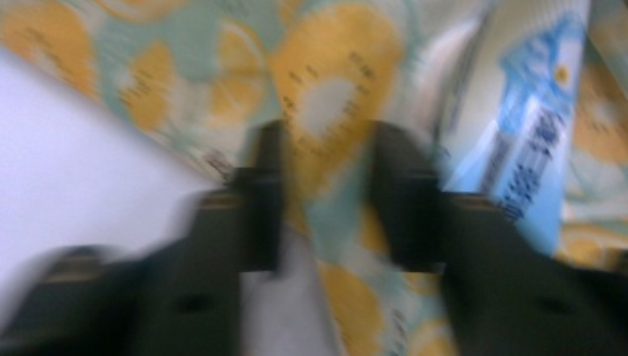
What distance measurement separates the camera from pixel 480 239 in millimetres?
68

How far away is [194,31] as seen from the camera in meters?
0.121

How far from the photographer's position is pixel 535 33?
0.350 feet

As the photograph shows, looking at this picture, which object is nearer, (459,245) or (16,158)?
(459,245)

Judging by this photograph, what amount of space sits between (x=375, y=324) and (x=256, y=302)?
38 millimetres

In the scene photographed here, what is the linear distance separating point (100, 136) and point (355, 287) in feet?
0.350

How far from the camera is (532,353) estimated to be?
0.046m

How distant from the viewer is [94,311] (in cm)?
5.3

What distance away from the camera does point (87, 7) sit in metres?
0.133

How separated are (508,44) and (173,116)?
11.4 cm

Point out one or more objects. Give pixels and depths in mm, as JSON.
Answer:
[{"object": "bag", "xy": [326, 87], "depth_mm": 110}]

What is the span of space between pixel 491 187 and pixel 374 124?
0.039m

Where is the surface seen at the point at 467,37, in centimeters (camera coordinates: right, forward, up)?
(4.7, 10.8, 4.3)

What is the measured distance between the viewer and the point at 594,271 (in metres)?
0.063

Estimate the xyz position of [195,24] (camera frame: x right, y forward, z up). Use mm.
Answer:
(-42, 122, 54)

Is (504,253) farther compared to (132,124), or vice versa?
(132,124)

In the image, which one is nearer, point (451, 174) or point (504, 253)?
point (504, 253)

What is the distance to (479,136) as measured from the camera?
10.3cm
